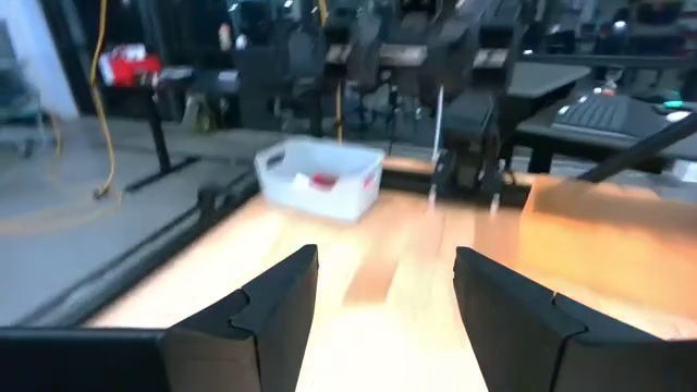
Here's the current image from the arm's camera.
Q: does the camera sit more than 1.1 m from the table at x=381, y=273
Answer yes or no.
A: no
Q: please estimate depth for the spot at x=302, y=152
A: 0.69 m
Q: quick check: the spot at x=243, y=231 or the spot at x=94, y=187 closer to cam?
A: the spot at x=243, y=231
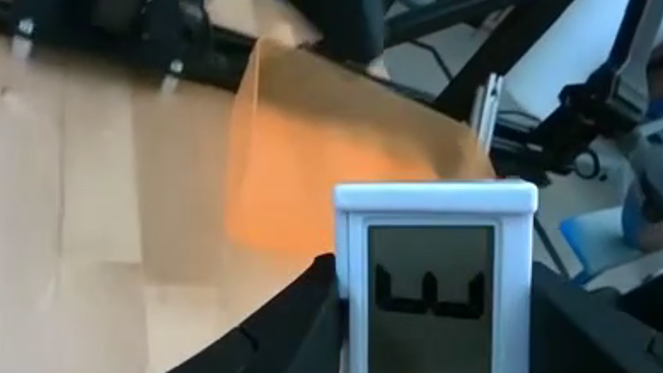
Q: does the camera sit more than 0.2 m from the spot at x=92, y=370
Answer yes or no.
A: yes
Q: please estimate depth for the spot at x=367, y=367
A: 0.10 m
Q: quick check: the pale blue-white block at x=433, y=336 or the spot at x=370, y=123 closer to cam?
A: the pale blue-white block at x=433, y=336
